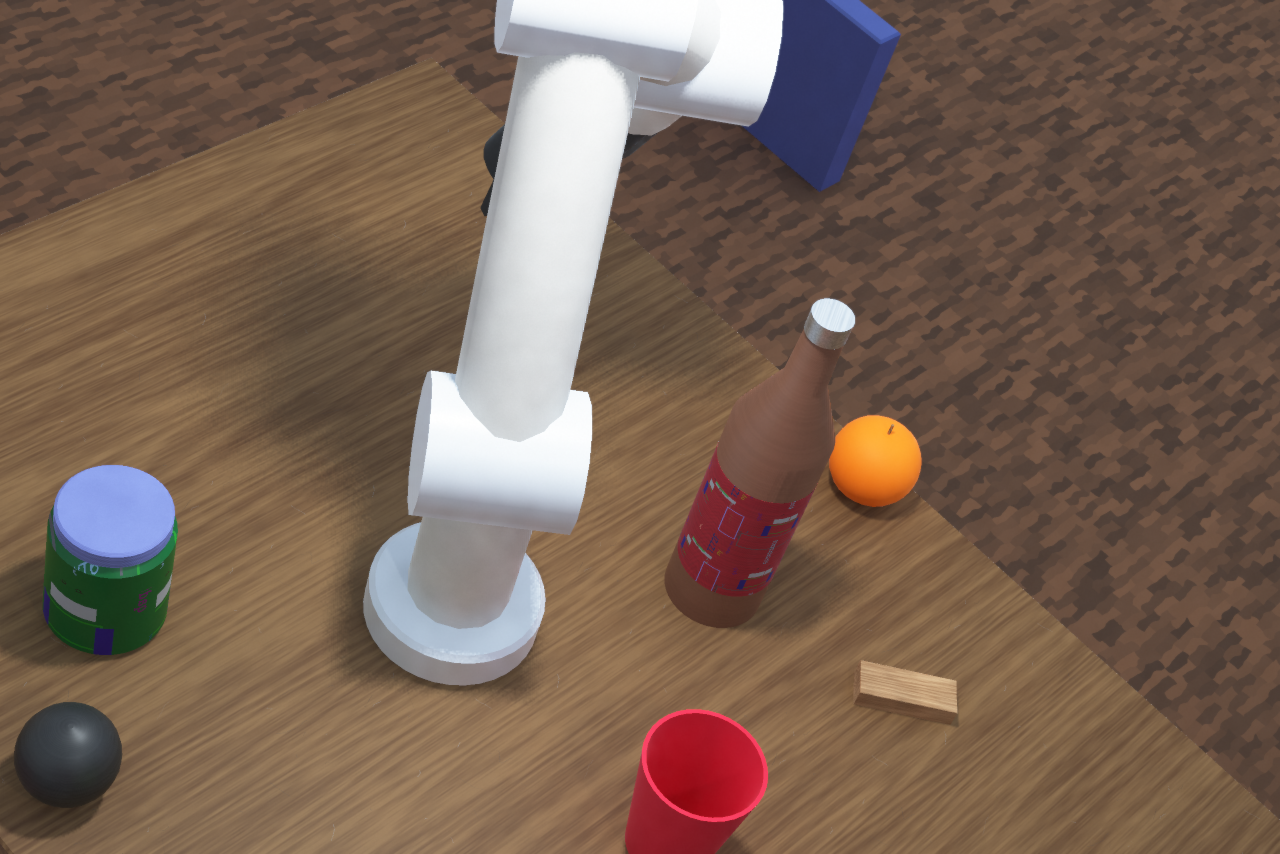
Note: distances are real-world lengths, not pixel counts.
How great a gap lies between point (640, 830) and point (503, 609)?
7.67 inches

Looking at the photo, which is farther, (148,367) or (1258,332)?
(1258,332)

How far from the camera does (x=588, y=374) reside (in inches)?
68.46

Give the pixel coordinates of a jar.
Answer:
[109, 560]

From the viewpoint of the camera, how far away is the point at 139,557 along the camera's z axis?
138.5 centimetres

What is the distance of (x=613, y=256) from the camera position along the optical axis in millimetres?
1838

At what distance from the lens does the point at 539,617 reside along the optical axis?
5.001 ft

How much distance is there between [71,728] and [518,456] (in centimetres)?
32.6

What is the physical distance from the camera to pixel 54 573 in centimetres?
140.6

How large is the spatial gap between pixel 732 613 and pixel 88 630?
1.524 ft

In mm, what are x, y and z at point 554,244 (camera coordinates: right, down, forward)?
(-52, -112, 1309)

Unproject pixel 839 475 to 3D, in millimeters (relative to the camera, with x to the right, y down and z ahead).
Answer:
(157, 38, 1688)

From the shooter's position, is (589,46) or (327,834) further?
(327,834)

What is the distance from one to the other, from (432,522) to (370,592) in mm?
94

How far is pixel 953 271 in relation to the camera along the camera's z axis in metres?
3.38

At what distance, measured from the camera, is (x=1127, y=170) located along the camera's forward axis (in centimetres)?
367.1

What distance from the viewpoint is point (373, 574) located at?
59.56 inches

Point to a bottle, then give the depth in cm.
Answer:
(760, 480), 147.6 cm

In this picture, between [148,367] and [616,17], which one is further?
[148,367]
